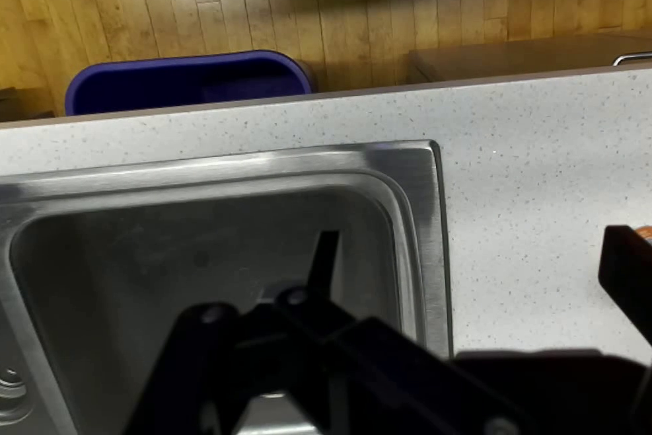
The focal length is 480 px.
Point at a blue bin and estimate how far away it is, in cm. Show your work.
Location: (271, 59)
Edges: (66, 91), (303, 69)
Apparent size = sqrt((303 - 66)**2 + (91 - 69)**2) = 238 px
Physical size ~ 38.2 cm
Depth = focal length * physical size / apparent size = 480 * 38.2 / 238 = 77.0 cm
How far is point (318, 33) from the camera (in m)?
1.31
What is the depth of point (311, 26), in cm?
130.3
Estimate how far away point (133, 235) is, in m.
0.58
